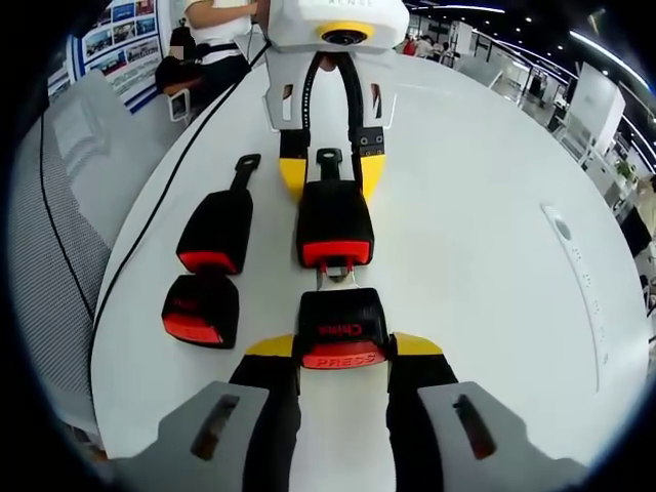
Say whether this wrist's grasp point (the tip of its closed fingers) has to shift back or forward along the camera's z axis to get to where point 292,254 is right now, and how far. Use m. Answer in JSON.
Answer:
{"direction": "forward", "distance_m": 0.037}

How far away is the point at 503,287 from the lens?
14.6 cm

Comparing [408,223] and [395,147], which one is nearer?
[408,223]

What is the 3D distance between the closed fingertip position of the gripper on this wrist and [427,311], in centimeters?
6.4

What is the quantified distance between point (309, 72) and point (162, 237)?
0.201 m

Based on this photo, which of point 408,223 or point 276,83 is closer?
point 276,83

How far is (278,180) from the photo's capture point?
8.32 inches

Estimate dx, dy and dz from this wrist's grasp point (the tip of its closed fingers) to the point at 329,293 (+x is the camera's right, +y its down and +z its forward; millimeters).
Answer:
(-7, -33, 0)

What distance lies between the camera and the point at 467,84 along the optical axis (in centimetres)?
61.9

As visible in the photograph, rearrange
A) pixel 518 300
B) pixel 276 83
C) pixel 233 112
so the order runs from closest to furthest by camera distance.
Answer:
1. pixel 276 83
2. pixel 518 300
3. pixel 233 112

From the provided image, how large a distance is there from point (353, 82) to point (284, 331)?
0.593ft

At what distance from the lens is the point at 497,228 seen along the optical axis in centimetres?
18.3

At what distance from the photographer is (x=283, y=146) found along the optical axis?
14.6 cm

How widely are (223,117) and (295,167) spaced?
1.054 ft

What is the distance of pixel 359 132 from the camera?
0.484ft

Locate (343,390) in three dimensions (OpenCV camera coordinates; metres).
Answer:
(0.005, 0.087, 0.109)

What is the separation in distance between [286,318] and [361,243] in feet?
0.226

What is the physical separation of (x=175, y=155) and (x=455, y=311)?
0.419m

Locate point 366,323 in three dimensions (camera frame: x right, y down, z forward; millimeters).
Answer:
(17, 42, 110)

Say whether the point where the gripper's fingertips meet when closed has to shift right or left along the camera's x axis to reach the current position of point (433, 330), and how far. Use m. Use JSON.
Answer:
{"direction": "right", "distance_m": 0.063}

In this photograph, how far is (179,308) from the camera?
10.4 centimetres

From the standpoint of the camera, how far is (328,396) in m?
0.107

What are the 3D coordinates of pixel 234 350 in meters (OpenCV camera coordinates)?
(-0.066, 0.069, 0.120)

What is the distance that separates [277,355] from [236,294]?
0.065 meters

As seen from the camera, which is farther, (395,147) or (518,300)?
(395,147)

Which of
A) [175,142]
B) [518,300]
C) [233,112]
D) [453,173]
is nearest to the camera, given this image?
[518,300]

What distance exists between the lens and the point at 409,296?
14.4 centimetres
